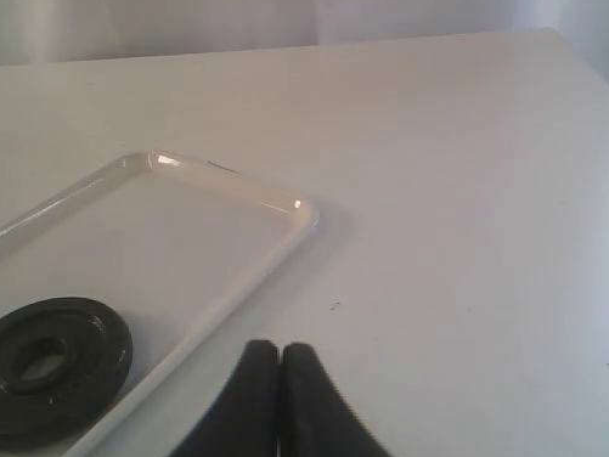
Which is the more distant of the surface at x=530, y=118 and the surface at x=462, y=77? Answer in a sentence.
My answer is the surface at x=462, y=77.
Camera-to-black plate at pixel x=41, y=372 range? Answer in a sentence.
It's about 334 mm away.
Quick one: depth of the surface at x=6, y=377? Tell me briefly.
318 mm or so.
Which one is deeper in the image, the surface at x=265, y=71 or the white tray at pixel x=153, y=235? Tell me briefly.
The surface at x=265, y=71, by depth.
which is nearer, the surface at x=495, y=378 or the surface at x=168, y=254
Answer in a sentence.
The nearer one is the surface at x=495, y=378.
